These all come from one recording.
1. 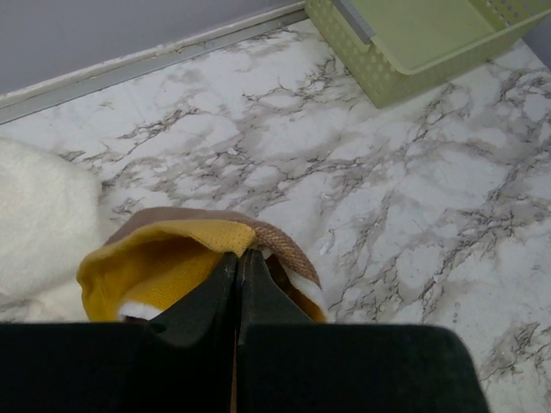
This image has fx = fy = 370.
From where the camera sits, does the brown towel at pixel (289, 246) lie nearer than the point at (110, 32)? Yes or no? yes
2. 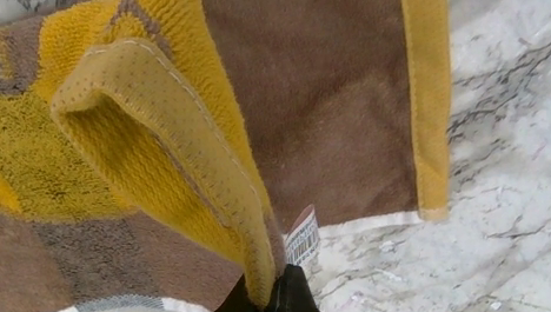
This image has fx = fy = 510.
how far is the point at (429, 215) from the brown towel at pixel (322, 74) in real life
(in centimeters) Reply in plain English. Close to 8.1 centimeters.
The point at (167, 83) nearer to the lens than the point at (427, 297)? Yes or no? yes
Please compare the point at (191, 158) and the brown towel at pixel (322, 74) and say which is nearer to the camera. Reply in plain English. The nearer one is the point at (191, 158).
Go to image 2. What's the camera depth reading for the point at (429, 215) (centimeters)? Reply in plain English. Depth: 22.8 centimeters.
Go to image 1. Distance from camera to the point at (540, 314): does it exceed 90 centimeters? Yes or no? no
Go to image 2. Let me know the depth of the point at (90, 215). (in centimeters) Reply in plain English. That's 23.3 centimeters.
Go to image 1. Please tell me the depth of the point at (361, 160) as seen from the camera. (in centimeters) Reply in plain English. The depth is 47.7 centimeters.
